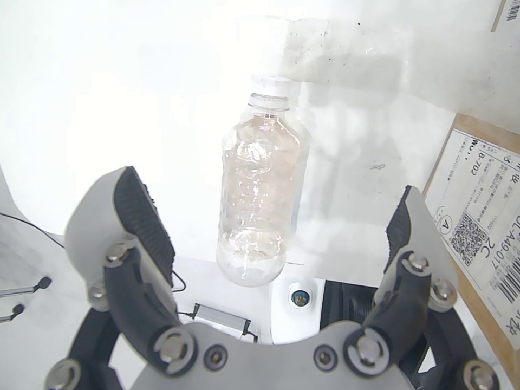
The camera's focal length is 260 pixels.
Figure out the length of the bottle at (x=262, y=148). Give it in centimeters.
around 17 centimeters
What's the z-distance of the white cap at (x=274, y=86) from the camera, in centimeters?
I'd estimate 18 centimeters.
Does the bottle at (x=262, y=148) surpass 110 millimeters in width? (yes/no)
no
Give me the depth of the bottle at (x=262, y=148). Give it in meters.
About 0.19 meters.
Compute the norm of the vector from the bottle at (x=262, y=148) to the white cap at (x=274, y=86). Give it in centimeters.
roughly 4 centimeters
